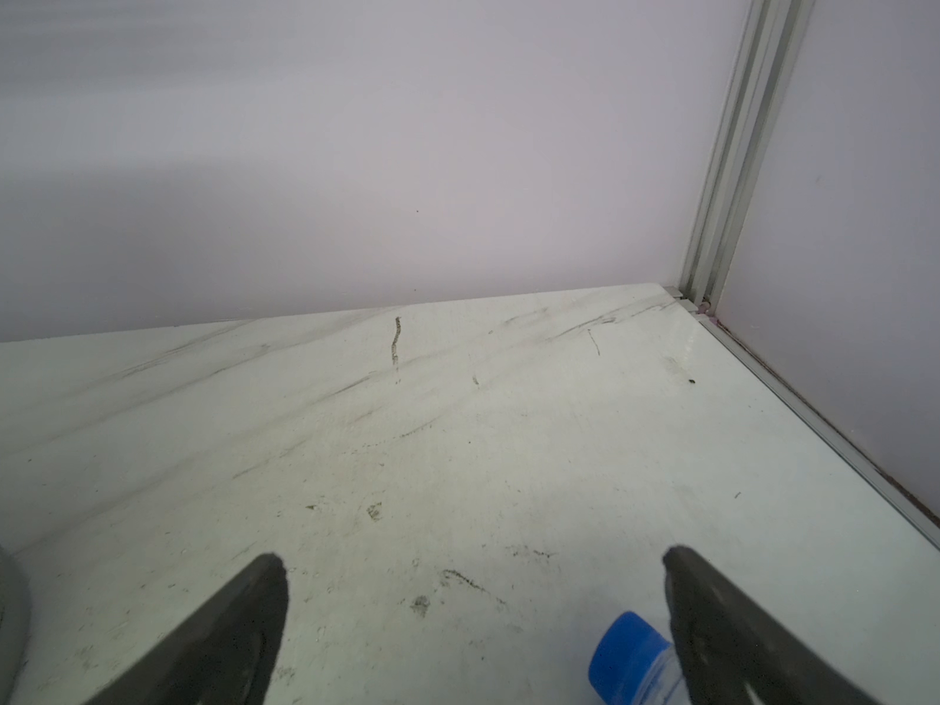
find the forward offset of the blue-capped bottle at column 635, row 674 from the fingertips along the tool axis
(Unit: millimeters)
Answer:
13
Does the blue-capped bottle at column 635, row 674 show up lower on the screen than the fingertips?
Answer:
yes
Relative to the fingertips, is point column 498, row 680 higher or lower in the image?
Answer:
lower
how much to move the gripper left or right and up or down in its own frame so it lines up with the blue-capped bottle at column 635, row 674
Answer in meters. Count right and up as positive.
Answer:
(0.059, -0.072)
